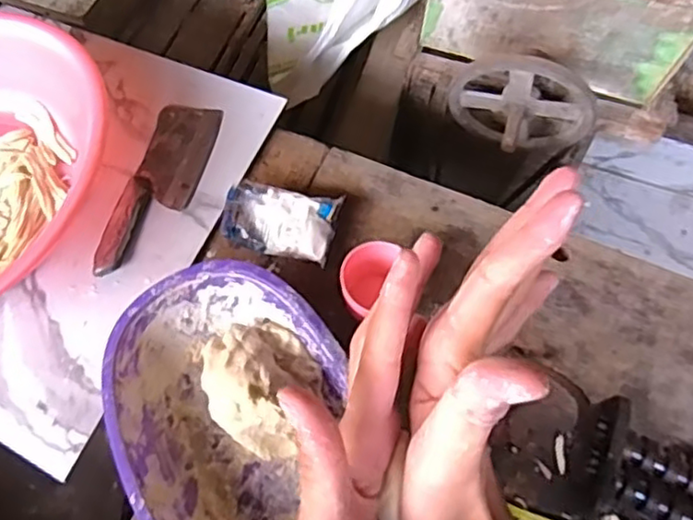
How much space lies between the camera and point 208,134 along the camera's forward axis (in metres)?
0.783

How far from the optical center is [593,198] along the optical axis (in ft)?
5.697

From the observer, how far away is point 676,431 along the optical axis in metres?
0.688

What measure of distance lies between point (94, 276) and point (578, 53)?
29.72 inches

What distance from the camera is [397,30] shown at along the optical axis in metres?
1.103

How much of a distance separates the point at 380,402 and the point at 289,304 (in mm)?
363

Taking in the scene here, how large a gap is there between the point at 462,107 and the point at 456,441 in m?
0.818

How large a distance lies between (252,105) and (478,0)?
0.395 metres

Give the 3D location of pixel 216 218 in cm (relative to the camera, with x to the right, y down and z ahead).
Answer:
(-15.5, -5.0, 73.6)

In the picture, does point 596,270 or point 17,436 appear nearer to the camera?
point 17,436

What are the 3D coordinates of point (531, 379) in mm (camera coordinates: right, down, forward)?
(60, 37, 243)

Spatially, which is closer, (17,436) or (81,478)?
(17,436)

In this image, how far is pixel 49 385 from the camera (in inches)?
25.75

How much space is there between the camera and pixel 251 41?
1.351 m

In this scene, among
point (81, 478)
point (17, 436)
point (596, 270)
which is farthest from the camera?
point (81, 478)

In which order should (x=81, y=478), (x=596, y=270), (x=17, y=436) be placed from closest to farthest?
(x=17, y=436) → (x=596, y=270) → (x=81, y=478)

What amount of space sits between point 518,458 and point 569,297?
0.174 metres

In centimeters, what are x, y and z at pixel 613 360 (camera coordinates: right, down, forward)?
(25.2, 8.8, 71.0)

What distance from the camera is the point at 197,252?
724 mm

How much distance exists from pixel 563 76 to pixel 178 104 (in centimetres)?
53.1

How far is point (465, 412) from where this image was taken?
0.260m

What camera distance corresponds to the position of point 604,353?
2.336 ft
